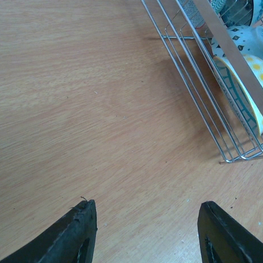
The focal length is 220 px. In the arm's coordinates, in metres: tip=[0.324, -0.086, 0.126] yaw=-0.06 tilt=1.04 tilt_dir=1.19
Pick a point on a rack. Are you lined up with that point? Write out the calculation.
Rack: pixel (262, 105)
Where the gripper would land, going straight down: (82, 234)
Gap right in the picture ≈ 0.131 m
Gap up in the picture ≈ 0.112 m
Picture right, in the arm's axes = (cos(yaw), sin(yaw)) = (cos(-0.06), sin(-0.06)) = (0.998, -0.060)
Picture up, in the arm's axes = (-sin(yaw), cos(yaw)) = (0.060, 0.998)
Move = gap right × picture right + gap up × picture up = 0.131 × (0.998, -0.060) + 0.112 × (0.060, 0.998) = (0.137, 0.104) m
New position = tip + move = (0.324, -0.086) + (0.137, 0.104) = (0.461, 0.018) m
Length of the move = √(0.137² + 0.104²) = 0.172 m
Lined up (within 0.02 m)? 0.172 ≥ 0.02, so no
